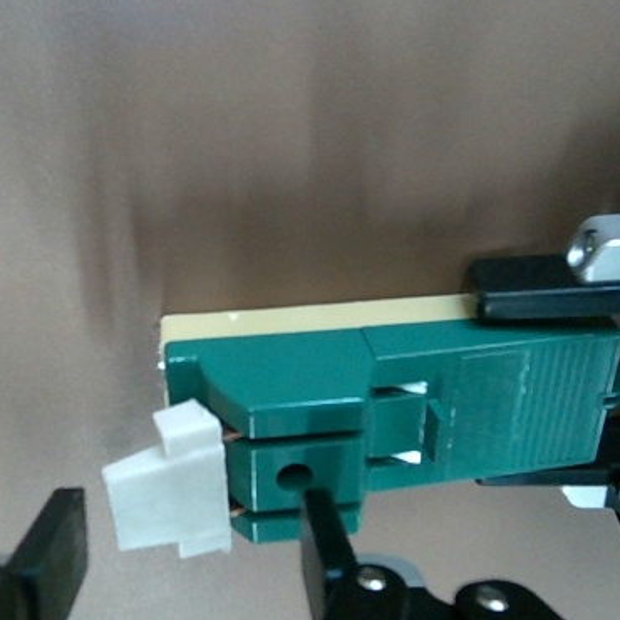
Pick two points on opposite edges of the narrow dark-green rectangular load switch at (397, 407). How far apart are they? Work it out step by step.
True span ≈ 5.0 cm
Edge pixels: (389, 300), (403, 487)
Span in the image = √((403 - 389)² + (487 - 300)²) = 188 px
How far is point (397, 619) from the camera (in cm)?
10.4
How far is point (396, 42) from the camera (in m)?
0.156
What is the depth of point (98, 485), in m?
0.203
